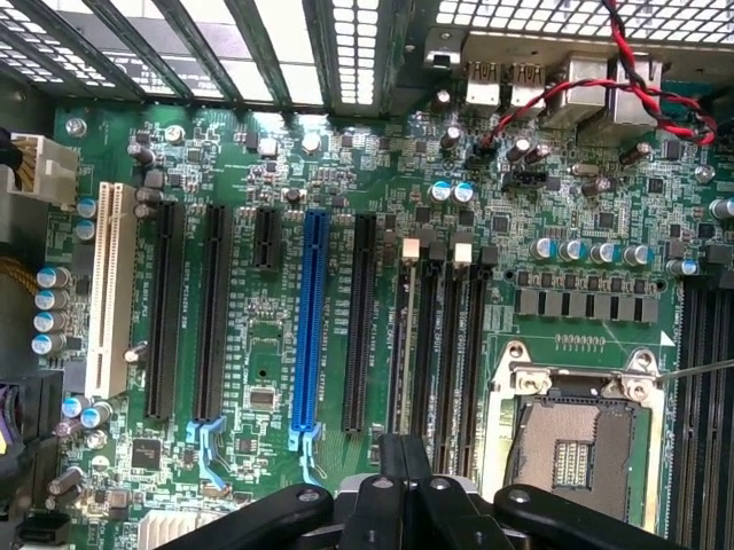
the surface at 703,275 / the surface at 372,393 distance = 14.6 centimetres
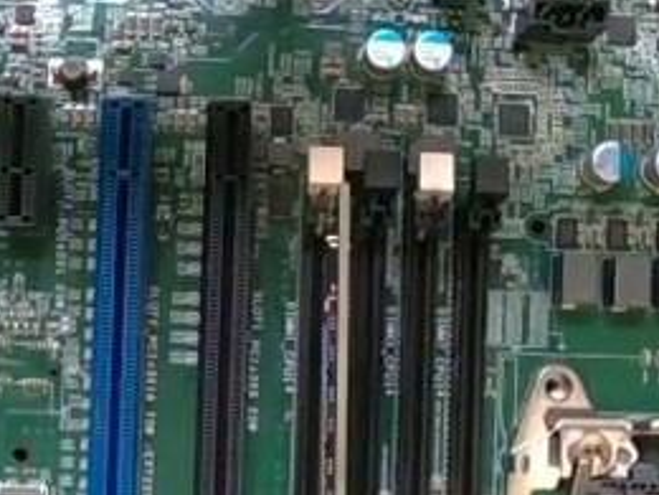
the surface at 427,77 / the surface at 242,128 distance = 3.9 centimetres
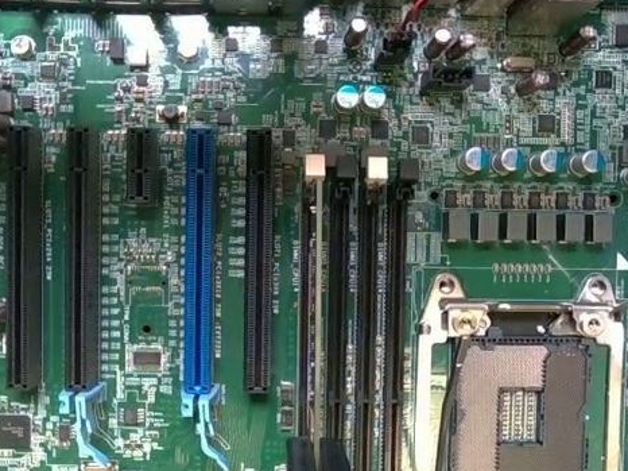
the surface at 593,168 / the surface at 47,423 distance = 21.4 centimetres
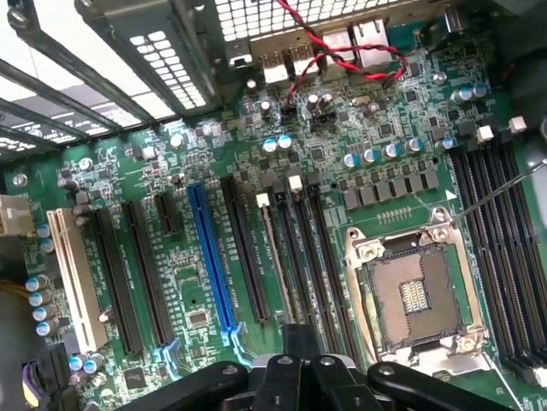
the surface at 60,240 / the surface at 474,377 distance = 26.9 centimetres
